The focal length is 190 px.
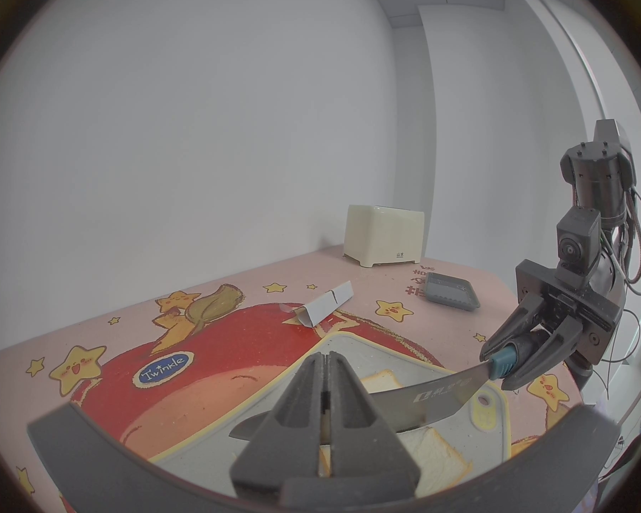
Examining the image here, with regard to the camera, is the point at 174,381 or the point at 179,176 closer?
the point at 174,381

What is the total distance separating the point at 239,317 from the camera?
0.21 metres

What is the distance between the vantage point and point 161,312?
194 millimetres

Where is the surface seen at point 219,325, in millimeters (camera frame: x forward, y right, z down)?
(194, -119, 80)

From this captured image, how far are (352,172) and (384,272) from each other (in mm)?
456

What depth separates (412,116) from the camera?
0.76 m

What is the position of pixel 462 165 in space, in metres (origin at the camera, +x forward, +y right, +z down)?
(0.693, 0.669, -0.433)

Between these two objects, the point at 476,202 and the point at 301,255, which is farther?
the point at 476,202

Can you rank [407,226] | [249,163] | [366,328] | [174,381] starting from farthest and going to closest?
[407,226] > [249,163] > [366,328] > [174,381]

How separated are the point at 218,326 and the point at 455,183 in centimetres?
102.8

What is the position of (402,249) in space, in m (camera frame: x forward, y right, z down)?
(0.469, 0.216, -0.019)

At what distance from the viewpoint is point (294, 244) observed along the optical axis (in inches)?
19.45

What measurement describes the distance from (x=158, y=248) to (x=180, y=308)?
9.9cm

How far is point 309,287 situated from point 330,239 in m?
0.35

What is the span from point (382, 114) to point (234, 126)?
852mm

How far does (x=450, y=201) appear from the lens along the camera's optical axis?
765 mm

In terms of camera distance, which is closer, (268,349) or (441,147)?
(268,349)

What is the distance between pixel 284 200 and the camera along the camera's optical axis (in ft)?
1.42

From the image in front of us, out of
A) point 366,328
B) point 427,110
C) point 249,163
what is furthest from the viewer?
point 427,110

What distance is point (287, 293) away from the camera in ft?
0.95

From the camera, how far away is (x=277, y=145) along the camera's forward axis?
37.8cm

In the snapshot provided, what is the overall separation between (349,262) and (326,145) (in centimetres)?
37.0

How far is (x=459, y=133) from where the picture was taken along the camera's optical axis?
2.150 ft
